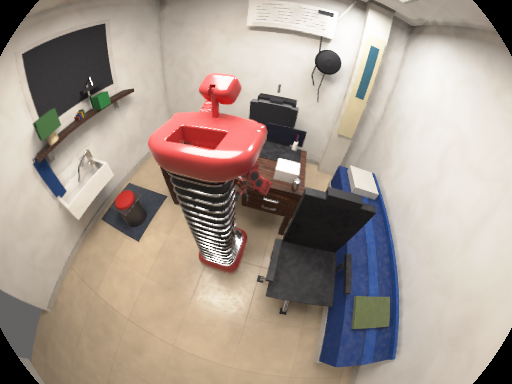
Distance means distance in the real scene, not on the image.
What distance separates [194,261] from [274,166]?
1380 millimetres

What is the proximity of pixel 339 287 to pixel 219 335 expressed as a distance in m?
1.242

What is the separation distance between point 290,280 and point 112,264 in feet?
6.969

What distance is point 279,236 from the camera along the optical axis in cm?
212.1

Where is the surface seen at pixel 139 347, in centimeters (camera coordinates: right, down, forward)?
(-121.7, 162.4, 100.1)

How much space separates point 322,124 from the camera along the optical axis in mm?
2574

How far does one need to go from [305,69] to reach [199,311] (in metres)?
3.297

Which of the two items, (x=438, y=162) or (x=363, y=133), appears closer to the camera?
(x=438, y=162)

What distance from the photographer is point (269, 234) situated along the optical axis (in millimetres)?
2129

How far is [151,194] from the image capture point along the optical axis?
2.334m

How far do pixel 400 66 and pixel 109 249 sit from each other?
15.772 feet

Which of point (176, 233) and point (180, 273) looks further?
point (176, 233)

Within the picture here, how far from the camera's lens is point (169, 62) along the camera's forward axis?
225.3 cm

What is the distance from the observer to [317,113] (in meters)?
2.464

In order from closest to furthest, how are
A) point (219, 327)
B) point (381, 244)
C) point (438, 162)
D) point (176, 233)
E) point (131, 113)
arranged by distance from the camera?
point (438, 162) → point (219, 327) → point (381, 244) → point (176, 233) → point (131, 113)

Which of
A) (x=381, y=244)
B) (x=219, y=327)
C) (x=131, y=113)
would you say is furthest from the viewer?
(x=131, y=113)

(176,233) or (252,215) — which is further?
(252,215)

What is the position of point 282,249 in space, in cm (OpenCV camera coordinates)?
(22.6, 49.0, 142.2)

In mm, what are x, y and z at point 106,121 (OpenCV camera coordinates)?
(-2143, -1011, 1708)

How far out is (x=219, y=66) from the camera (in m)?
2.238

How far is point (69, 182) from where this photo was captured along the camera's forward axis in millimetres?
1291

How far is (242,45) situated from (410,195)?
9.528 feet

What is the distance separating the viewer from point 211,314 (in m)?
1.429
